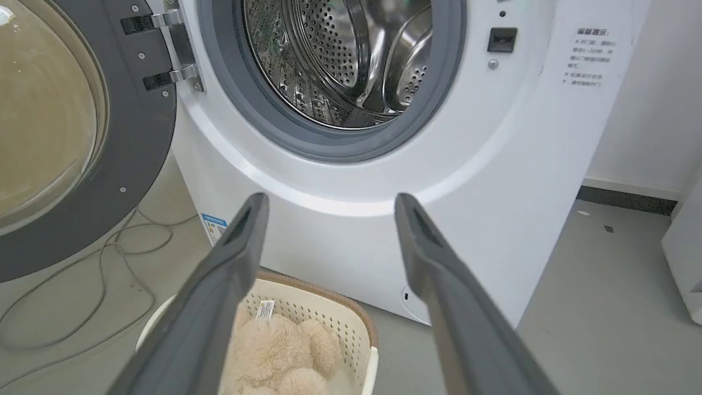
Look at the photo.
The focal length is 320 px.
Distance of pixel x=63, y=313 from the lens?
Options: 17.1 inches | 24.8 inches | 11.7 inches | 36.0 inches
24.8 inches
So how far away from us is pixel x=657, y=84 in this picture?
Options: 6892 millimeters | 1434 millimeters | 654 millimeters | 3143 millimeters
654 millimeters
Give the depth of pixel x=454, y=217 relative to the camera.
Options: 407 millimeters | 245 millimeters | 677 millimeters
407 millimeters
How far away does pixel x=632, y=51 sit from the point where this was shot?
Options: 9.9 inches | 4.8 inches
9.9 inches
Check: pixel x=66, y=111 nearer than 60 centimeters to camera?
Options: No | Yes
Yes
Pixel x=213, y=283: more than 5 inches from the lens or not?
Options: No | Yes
No
